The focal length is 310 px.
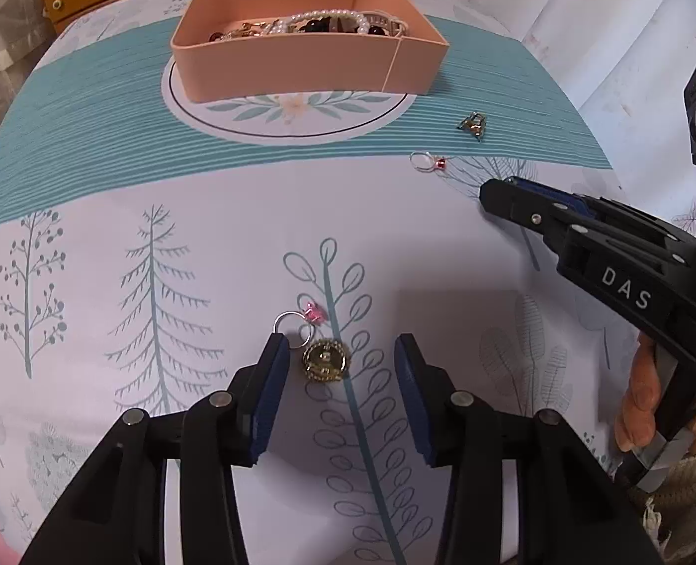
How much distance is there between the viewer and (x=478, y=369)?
14.2 centimetres

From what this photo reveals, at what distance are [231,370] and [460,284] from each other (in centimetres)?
11.9

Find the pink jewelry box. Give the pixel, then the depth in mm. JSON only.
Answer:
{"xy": [292, 70], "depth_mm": 153}

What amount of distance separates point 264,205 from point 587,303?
221 mm

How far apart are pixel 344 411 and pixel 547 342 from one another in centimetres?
12.6

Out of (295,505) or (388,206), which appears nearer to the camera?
(295,505)

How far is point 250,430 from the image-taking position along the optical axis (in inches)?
2.72

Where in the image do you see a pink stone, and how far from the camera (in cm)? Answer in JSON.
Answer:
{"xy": [302, 323], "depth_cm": 13.4}

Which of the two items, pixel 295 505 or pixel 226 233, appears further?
pixel 226 233

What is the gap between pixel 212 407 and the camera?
7.2 cm

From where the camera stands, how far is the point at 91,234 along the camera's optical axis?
124 mm

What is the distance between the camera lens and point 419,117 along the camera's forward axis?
0.603ft

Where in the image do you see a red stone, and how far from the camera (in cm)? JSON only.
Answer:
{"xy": [428, 162], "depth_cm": 17.3}

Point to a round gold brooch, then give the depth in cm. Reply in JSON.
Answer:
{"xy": [325, 361], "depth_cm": 13.1}

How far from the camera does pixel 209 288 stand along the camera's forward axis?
0.13 metres

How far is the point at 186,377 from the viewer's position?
11.8cm

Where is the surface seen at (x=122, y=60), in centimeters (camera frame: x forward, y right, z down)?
(16.1, -20.5, -19.4)

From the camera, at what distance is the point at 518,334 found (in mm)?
151

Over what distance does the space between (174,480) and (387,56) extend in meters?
0.26

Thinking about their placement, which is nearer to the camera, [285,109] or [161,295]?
[161,295]

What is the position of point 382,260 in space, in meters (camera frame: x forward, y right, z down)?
(0.149, 0.017, -0.011)
